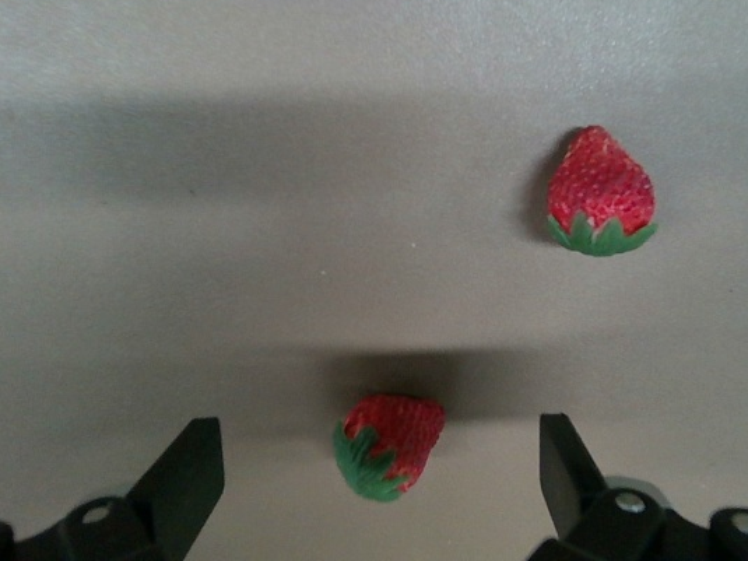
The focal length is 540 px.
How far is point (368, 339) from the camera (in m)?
0.182
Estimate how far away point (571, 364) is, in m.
0.187
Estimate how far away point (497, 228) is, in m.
0.173
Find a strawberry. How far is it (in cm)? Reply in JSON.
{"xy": [601, 200], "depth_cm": 14.7}
